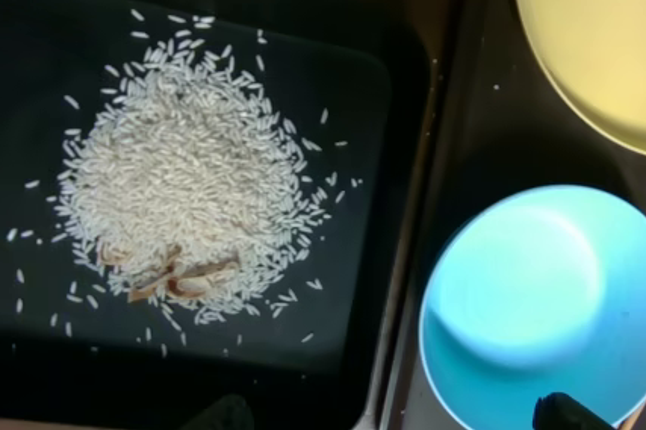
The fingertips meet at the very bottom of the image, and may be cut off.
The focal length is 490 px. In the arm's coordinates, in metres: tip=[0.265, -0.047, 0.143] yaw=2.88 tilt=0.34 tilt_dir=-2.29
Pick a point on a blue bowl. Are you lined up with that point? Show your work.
Blue bowl: at (554, 300)
Spot straight below the gripper: (342, 267)
Offset right in the image ≈ 0.111 m
Offset up in the image ≈ -0.020 m
Image right, in the arm's axes = (cos(yaw), sin(yaw)) = (cos(2.88), sin(2.88)) = (-0.966, 0.259)
Image up, in the arm's axes = (-sin(yaw), cos(yaw)) = (-0.259, -0.966)
Move = offset right × image right + offset up × image up = 0.111 × (-0.966, 0.259) + (-0.020) × (-0.259, -0.966) = (-0.102, 0.048) m
Goal = tip + move = (0.265, -0.047) + (-0.102, 0.048) = (0.163, 0.001) m
Length of the move = √((-0.102)² + 0.048²) = 0.113 m
Lined up (within 0.02 m)? 0.113 ≥ 0.02, so no
